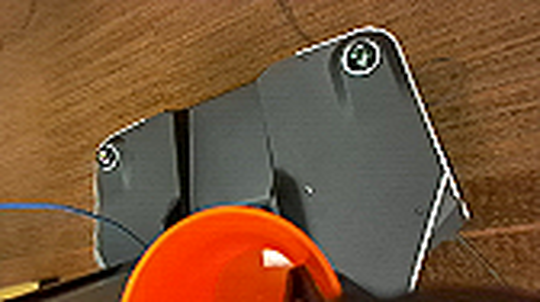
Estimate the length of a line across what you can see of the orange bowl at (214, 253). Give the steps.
True size ≈ 7.7 cm
Opposite edges: (146, 253), (319, 253)
Size in the image = 319 − 146 = 173 px
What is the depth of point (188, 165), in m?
0.58
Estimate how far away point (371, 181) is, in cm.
40.1
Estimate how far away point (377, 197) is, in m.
0.39
